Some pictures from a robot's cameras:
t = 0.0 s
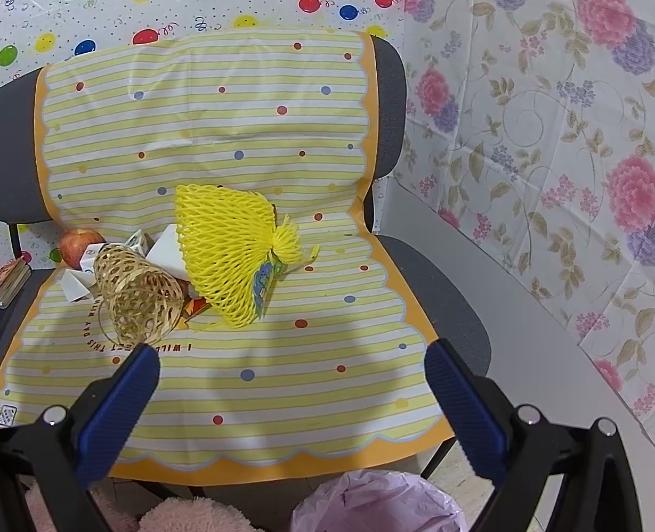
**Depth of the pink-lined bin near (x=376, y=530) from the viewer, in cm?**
Approx. 41.4 centimetres.

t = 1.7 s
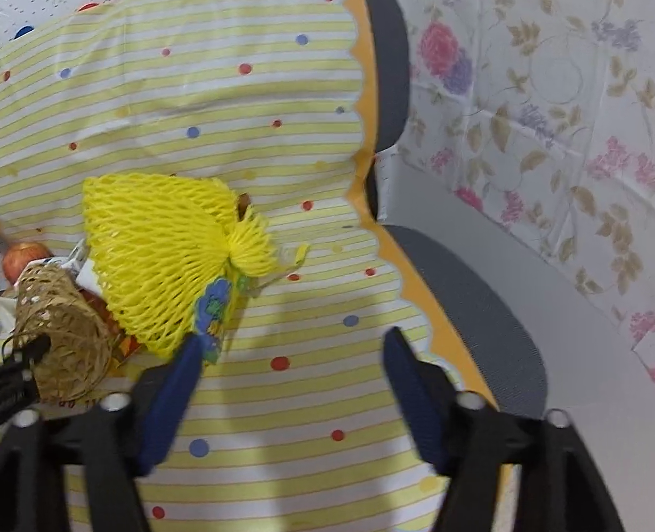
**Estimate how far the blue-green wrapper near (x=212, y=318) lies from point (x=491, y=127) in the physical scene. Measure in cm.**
Approx. 52.3 centimetres.

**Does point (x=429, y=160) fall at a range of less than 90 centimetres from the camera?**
Yes.

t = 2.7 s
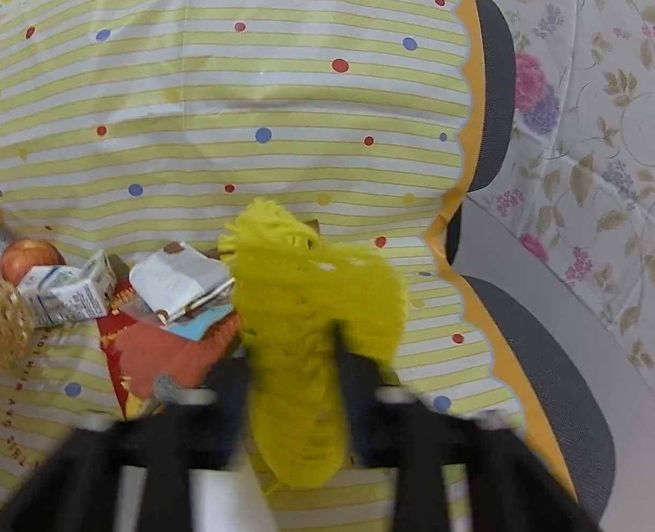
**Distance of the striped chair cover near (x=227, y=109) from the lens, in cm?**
Approx. 25.6 centimetres.

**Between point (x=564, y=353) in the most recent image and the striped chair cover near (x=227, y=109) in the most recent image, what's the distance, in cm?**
Approx. 40.1 centimetres.

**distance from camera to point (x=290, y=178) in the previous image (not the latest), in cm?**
Approx. 41.3 centimetres.

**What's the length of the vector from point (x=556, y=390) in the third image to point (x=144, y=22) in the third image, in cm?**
Approx. 49.6 centimetres.

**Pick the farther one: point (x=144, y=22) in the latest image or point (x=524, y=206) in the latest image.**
Point (x=524, y=206) in the latest image.

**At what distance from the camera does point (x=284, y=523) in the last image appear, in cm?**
Approx. 15.2 centimetres.

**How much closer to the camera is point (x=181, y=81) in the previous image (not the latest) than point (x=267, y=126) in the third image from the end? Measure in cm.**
16.0 centimetres.

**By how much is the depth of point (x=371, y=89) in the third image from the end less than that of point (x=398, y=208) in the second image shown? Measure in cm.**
33.8 centimetres.

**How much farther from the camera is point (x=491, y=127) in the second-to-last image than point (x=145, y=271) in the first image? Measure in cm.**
16.0 centimetres.

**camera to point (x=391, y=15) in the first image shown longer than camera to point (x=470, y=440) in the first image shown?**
Yes.

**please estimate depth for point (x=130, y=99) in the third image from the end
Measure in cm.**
Approx. 37.5 centimetres.

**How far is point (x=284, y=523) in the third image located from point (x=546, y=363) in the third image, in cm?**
Approx. 26.1 centimetres.

